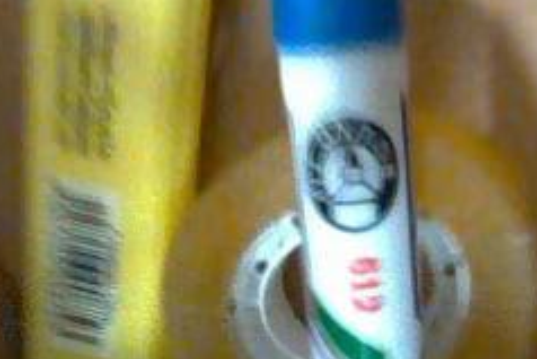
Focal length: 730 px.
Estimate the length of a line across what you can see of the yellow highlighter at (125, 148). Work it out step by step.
Real size ≈ 2.5 cm
Opposite edges: (28, 147), (195, 150)
Size in the image = √((195 - 28)² + (150 - 147)²) = 167 px
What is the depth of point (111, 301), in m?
0.117
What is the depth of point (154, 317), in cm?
11.7
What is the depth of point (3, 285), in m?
0.132
